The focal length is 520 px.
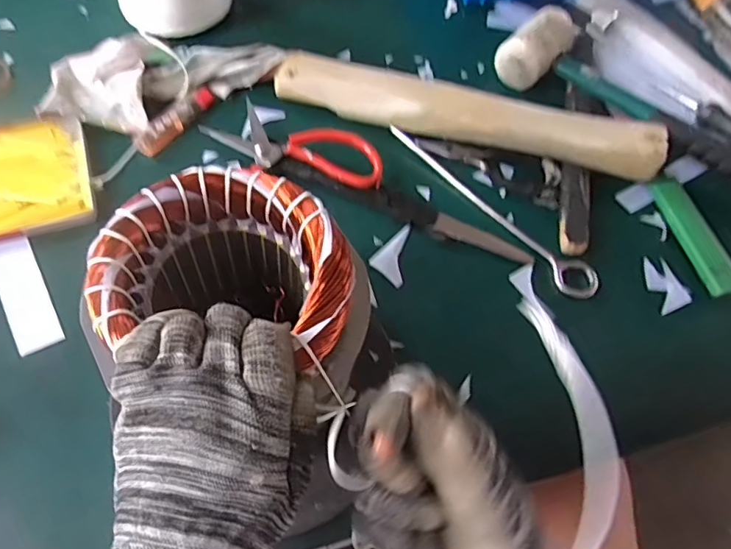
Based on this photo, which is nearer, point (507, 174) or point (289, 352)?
point (289, 352)

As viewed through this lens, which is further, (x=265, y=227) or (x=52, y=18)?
(x=52, y=18)

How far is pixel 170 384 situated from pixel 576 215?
37.3cm

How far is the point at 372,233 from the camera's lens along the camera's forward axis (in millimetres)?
441

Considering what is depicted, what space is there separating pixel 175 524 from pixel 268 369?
70 millimetres

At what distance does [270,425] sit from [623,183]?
409 millimetres

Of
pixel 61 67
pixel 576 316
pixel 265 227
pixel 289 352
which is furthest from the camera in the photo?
pixel 61 67

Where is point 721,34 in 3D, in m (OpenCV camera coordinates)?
(0.362, -0.243, 0.594)

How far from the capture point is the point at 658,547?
938 millimetres

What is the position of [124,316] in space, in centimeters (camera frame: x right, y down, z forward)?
(-11.3, 2.0, 23.4)

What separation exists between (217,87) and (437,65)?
227 millimetres

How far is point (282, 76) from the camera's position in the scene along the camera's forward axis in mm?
483

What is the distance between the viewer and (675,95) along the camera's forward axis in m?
0.56

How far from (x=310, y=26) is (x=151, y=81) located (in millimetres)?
194

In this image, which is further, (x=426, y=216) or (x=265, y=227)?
(x=426, y=216)

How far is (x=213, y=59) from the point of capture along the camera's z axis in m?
0.49

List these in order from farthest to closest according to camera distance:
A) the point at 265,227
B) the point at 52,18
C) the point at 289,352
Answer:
the point at 52,18 > the point at 265,227 > the point at 289,352

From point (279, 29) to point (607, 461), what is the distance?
1.719 ft

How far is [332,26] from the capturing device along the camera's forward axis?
583 mm

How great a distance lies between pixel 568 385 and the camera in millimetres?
217

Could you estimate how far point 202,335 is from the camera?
21.6cm

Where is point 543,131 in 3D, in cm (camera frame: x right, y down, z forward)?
(15.0, -12.0, 47.3)

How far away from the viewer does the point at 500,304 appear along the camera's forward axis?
42.8 cm
